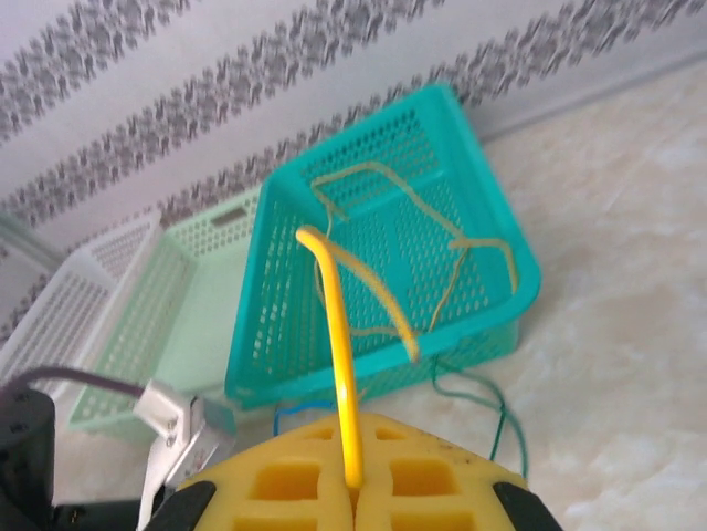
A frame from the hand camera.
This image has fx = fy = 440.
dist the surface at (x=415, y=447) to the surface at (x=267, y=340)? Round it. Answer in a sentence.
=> I get 35 cm.
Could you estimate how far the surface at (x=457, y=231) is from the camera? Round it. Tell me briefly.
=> Estimated at 48 cm.
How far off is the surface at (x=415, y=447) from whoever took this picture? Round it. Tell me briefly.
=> 7 cm.
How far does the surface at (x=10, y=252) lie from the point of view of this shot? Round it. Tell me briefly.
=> Maybe 81 cm.
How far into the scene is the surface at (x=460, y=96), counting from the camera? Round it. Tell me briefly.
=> Maybe 56 cm.
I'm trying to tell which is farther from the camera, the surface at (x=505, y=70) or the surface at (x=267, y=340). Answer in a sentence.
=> That would be the surface at (x=505, y=70).
